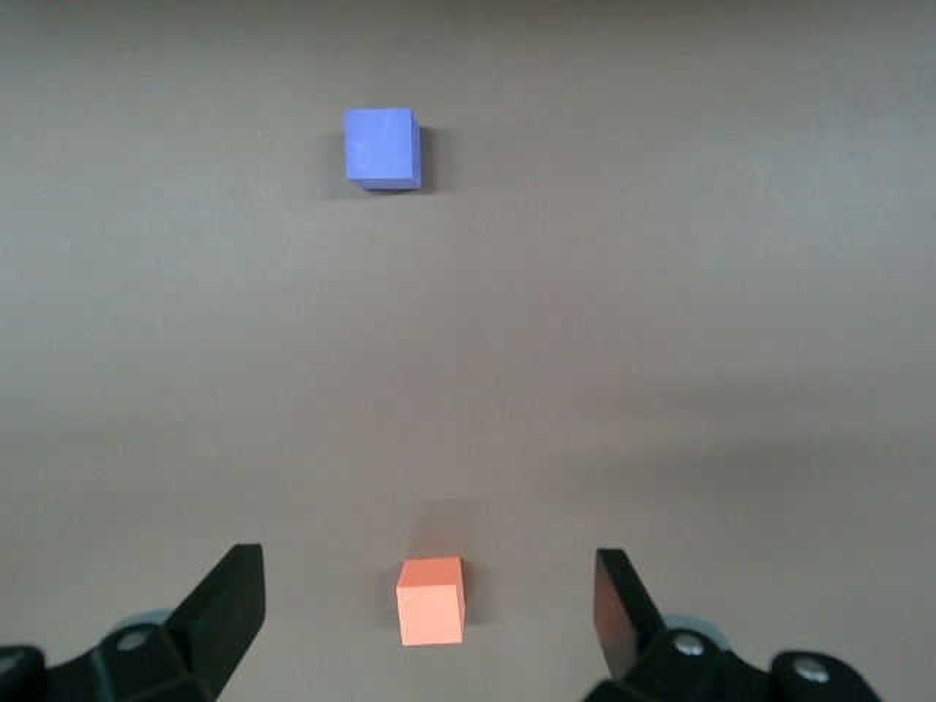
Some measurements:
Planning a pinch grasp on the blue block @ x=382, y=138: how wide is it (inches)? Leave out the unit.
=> 2.6
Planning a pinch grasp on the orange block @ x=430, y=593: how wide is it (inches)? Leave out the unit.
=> 2.6
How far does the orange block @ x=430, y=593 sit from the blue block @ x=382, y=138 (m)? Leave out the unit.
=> 0.436
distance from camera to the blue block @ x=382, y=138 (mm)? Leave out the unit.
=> 500
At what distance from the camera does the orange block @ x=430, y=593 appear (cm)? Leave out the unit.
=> 56.3
